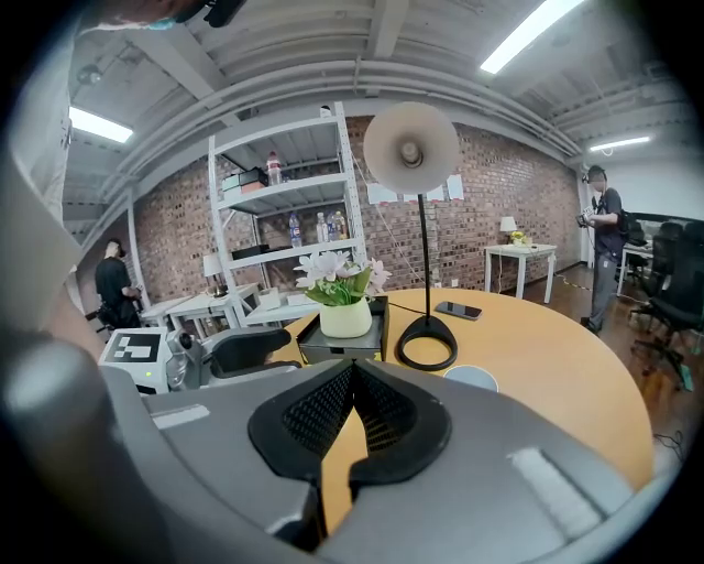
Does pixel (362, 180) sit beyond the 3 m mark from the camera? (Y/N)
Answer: N
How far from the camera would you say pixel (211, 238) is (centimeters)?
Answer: roughly 149.3 cm
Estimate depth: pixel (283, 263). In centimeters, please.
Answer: roughly 160.5 cm
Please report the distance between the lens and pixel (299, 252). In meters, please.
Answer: roughly 1.018 m
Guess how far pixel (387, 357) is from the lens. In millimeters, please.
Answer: roughly 365 mm
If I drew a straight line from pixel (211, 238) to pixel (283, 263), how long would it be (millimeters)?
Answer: roughly 930 mm
